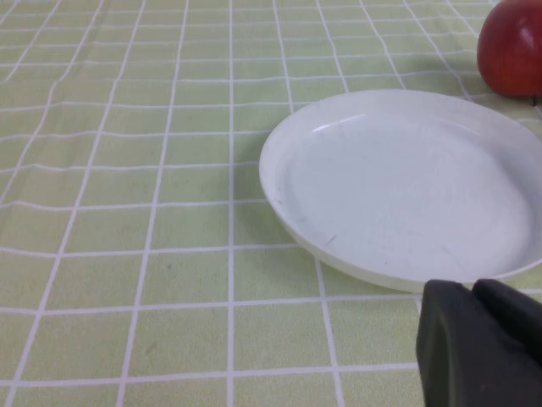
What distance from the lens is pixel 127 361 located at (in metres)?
0.245

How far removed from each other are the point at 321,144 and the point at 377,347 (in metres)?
0.166

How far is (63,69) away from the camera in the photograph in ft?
1.537

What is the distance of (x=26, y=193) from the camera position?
338mm

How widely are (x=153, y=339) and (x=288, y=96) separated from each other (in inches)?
9.76

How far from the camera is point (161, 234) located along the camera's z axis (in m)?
0.308

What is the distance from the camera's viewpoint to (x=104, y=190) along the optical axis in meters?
0.340

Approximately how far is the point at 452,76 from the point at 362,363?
302mm

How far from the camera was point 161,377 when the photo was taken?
0.782 feet

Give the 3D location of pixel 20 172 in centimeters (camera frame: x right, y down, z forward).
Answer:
(-17.0, -2.6, 35.5)

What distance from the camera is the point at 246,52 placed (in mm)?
490

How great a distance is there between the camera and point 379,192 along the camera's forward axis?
1.079ft

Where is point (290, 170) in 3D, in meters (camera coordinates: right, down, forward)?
(0.016, -0.027, 0.344)

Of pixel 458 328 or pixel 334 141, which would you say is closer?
pixel 458 328

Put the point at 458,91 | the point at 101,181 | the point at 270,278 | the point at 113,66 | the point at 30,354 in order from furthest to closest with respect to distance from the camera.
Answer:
the point at 113,66, the point at 458,91, the point at 101,181, the point at 270,278, the point at 30,354

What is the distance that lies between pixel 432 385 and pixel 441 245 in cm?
20.1

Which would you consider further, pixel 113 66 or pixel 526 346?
pixel 113 66

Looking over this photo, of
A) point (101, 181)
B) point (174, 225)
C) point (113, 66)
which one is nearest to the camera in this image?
point (174, 225)

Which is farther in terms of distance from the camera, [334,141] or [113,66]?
[113,66]

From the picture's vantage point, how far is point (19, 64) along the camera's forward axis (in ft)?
1.570

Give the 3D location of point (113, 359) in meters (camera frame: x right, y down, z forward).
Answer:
(-0.073, 0.071, 0.246)

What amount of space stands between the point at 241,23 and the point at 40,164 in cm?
27.9

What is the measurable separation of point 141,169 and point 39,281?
0.108 meters
